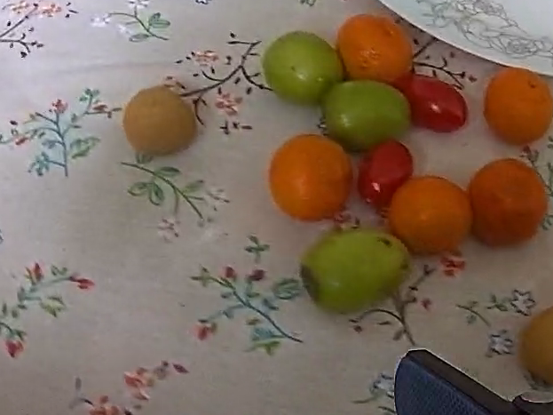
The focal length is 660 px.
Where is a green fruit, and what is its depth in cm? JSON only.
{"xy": [351, 268], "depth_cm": 21.1}
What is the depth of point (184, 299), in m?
0.236
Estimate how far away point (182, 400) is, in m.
0.215
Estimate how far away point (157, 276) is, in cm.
24.2
